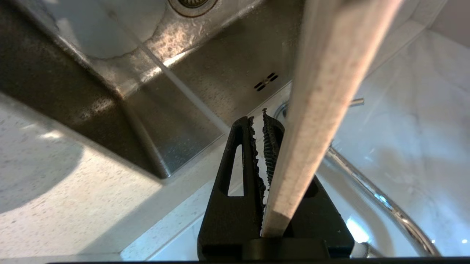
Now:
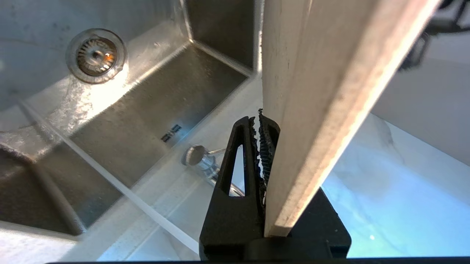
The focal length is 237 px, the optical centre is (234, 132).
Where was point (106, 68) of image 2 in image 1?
[201, 0]
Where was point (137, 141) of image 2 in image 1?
[227, 87]
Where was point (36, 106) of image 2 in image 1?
[130, 35]
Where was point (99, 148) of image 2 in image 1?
[186, 91]
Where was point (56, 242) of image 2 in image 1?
[145, 181]
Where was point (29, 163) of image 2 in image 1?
[119, 98]
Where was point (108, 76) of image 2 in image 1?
[203, 10]
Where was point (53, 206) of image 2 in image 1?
[140, 145]
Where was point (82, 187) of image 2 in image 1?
[167, 130]
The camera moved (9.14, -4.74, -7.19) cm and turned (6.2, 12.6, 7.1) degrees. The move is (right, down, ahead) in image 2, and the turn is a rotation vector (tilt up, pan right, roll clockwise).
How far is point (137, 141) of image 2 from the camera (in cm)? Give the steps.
Same point in image 1: (227, 87)
Lens distortion: small
Without the rotation = (227, 87) rotated by (-6.2, -12.6, -7.1) degrees = (170, 117)
Parallax in x = 170 - 137 = 33 px
Pixels from centre = 170 - 234 = -64 px
Depth = (focal length * move right - pixels from centre * move ahead) / parallax = (237 * 9.14 - (-64) * (-7.19)) / 33 = (2166.18 - 460.16) / 33 = 1706.02 / 33 = 51.7 cm
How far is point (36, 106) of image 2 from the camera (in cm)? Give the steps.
Same point in image 1: (130, 35)
Lens distortion: small
Without the rotation = (130, 35) rotated by (-6.2, -12.6, -7.1) degrees = (54, 71)
Parallax in y = 71 - 106 = -35 px
Pixels from centre = 71 - 132 = -61 px
Depth = (focal length * move down - pixels from centre * move ahead) / parallax = (237 * (-4.74) - (-61) * (-7.19)) / (-35) = (-1123.38 - 438.59) / (-35) = -1561.97 / (-35) = 44.6 cm
